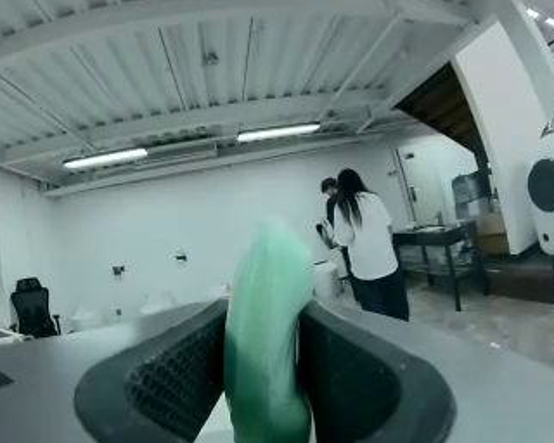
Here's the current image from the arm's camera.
The estimated depth of the spot at pixel x=262, y=108 from the camera is 3.01 m.
Of the spot at pixel x=456, y=66 and the spot at pixel x=167, y=265, the shallower in depth is the spot at pixel x=456, y=66.
Measured point to point, the spot at pixel x=328, y=19 and the spot at pixel x=416, y=243 are 2.48 m apart.
The spot at pixel x=187, y=161 has a depth from the camera of 3.95 m.
The straight-line distance between the spot at pixel x=187, y=161 and the spot at pixel x=167, y=265 is 1.78 m.
The direct distance between the spot at pixel x=212, y=291 and the spot at pixel x=262, y=108 works out to 3.03 m.
The spot at pixel x=416, y=243 appears at a camera distance of 2.84 m.
